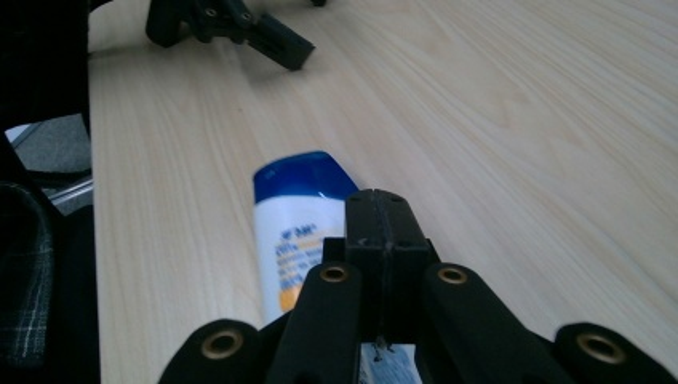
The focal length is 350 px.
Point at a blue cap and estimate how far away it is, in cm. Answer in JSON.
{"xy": [307, 173], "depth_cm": 16.3}
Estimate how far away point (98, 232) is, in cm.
20.0
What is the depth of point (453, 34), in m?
0.245
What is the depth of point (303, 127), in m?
0.220
